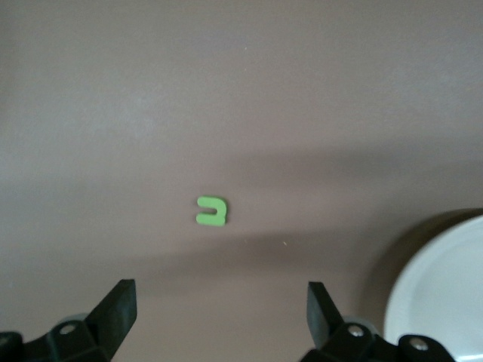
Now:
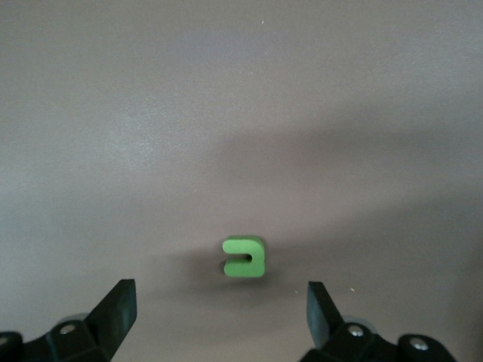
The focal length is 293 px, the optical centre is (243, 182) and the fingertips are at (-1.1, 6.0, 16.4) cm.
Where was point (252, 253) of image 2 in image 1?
[218, 208]
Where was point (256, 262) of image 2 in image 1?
[220, 215]
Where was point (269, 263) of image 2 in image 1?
[229, 217]
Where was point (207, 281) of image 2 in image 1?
[182, 226]
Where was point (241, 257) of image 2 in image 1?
[209, 210]
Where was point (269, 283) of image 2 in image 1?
[227, 232]
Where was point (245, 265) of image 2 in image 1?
[211, 217]
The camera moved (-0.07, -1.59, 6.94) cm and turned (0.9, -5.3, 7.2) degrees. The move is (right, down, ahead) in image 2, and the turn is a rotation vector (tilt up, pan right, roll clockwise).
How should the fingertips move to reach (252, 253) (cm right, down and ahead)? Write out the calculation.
Same point in image 1: (218, 208)
Lens distortion: small
Corrected for the turn = (218, 208) rotated by (-0.9, 5.3, -7.2) degrees = (249, 214)
Disparity in y = 214 - 253 = -39 px
Pixels from centre = 214 - 182 = 32 px
Depth = (focal length * move down - pixels from centre * move ahead) / disparity = (293 * (-1.59) - 32 * 6.94) / (-39) = (-465.87 - 222.08) / (-39) = -687.95 / (-39) = 17.6 cm
Right of the camera = (x - centre x) * depth / focal length = (252 - 243) * 17.6 / 293 = 0.5 cm
Down from the camera = (y - centre y) * depth / focal length = (253 - 182) * 17.6 / 293 = 4.3 cm
Offset = (right, down, depth) - fingertips = (0.5, 4.3, 17.6) - (-1.1, 6.0, 16.4) = (1.6, -1.7, 1.2) cm
If I closed now, would that point be between the fingertips? maybe
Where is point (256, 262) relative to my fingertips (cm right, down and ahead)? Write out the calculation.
Same point in image 1: (220, 215)
Lens distortion: small
Corrected for the turn = (220, 215) rotated by (-0.9, 5.3, -7.2) degrees = (252, 221)
Disparity in y = 221 - 262 = -41 px
Pixels from centre = 221 - 182 = 39 px
Depth = (focal length * move down - pixels from centre * move ahead) / disparity = (293 * (-1.59) - 39 * 6.94) / (-41) = (-465.87 - 270.66) / (-41) = -736.53 / (-41) = 18.0 cm
Right of the camera = (x - centre x) * depth / focal length = (256 - 243) * 18.0 / 293 = 0.8 cm
Down from the camera = (y - centre y) * depth / focal length = (262 - 182) * 18.0 / 293 = 4.9 cm
Offset = (right, down, depth) - fingertips = (0.8, 4.9, 18.0) - (-1.1, 6.0, 16.4) = (1.9, -1.1, 1.6) cm
If I closed now, would that point be between the fingertips? no
